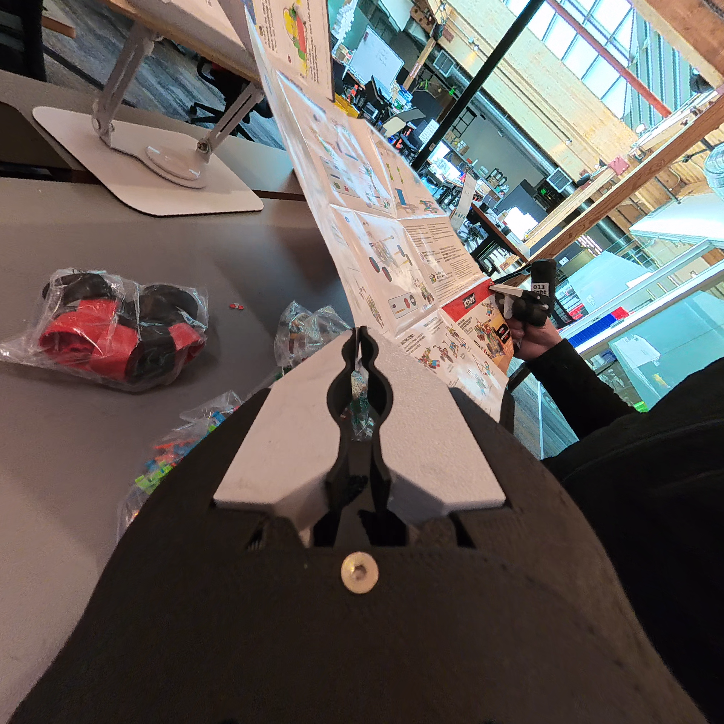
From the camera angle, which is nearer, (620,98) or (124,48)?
(124,48)

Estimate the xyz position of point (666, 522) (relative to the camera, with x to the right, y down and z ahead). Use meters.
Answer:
(0.236, 0.125, 0.236)

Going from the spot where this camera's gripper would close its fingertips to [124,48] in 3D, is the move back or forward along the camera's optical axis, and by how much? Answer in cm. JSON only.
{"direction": "forward", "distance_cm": 13.8}

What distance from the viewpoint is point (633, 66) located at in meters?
4.46

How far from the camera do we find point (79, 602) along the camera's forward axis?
0.15 meters

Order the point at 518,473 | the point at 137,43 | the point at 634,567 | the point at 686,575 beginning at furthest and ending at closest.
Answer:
the point at 137,43 → the point at 634,567 → the point at 686,575 → the point at 518,473

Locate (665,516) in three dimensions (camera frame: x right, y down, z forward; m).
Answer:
(0.239, 0.122, 0.239)

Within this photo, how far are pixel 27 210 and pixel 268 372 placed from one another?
24.0cm

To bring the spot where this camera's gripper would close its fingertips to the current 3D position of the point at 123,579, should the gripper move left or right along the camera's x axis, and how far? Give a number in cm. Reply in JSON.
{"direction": "left", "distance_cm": 4.1}

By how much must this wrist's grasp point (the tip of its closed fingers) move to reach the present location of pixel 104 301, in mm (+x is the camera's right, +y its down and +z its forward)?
(-179, -26, 60)

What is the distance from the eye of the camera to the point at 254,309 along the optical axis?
352 millimetres

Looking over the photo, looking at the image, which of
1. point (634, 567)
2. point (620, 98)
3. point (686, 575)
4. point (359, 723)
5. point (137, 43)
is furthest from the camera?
point (620, 98)

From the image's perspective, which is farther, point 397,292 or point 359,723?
point 397,292

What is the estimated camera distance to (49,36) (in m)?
2.15

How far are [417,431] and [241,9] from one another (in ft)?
1.12

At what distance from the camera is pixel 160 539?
57 mm

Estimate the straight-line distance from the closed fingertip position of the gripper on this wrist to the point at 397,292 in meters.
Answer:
0.12

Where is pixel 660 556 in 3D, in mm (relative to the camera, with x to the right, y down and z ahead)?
(223, 145, 227)

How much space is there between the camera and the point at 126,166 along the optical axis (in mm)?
358

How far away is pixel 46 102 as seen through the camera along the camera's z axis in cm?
34.8

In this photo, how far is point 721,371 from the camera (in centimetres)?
31.1

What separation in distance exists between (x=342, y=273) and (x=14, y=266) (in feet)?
0.84

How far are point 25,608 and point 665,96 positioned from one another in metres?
7.09

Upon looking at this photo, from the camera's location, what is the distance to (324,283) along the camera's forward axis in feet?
1.58

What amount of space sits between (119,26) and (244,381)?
4702 mm

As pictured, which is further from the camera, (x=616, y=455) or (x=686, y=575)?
(x=616, y=455)

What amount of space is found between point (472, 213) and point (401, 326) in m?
2.96
